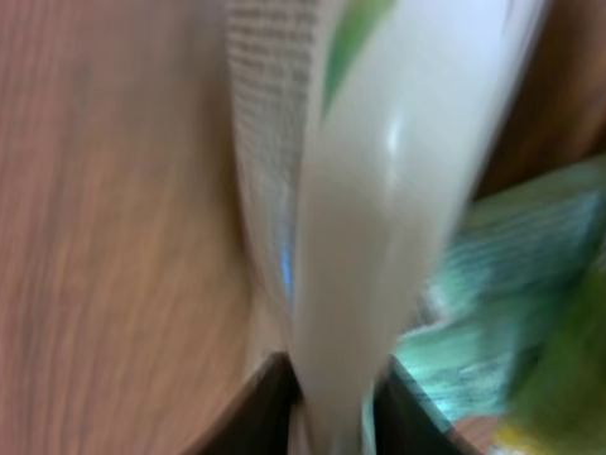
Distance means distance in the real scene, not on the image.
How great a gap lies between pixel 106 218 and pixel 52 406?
10.0 centimetres

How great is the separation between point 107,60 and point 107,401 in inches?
5.30

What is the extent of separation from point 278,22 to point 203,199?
0.183ft

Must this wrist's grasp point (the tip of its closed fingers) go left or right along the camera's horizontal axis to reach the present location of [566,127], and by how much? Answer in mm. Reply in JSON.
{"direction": "right", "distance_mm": 70}

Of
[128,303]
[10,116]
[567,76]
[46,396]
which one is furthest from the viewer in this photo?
[46,396]

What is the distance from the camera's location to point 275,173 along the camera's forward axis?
0.384ft

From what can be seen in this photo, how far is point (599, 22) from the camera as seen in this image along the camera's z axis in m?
0.095

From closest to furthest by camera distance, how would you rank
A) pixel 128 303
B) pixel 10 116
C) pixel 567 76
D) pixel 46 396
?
pixel 567 76 → pixel 10 116 → pixel 128 303 → pixel 46 396

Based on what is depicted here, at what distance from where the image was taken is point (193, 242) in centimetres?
13.7

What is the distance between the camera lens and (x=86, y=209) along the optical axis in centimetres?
13.7

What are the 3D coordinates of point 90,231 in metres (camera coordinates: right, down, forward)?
(-0.070, 0.001, 0.141)

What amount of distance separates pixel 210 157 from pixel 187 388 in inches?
3.78

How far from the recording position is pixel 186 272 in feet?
0.466

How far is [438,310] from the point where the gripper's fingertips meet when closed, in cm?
5.8

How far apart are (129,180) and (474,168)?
106 millimetres

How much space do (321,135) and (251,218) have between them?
3.3 cm

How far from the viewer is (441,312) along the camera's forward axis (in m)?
0.137

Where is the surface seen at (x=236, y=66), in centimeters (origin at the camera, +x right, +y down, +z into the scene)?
(-1.8, -4.4, 11.2)

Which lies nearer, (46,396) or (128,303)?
(128,303)

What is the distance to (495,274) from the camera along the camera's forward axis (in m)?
0.130

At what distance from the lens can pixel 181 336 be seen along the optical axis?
0.507ft

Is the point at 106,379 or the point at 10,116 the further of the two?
the point at 106,379

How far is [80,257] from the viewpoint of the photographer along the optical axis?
14.6cm

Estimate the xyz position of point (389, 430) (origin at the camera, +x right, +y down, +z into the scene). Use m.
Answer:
(0.014, 0.032, 0.063)

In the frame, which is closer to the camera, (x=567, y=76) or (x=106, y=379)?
(x=567, y=76)

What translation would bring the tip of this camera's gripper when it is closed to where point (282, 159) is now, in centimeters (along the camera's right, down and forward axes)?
(-1.2, -5.3, 2.1)

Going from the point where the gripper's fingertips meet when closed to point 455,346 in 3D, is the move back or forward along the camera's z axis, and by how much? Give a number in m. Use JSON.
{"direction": "forward", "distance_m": 0.047}
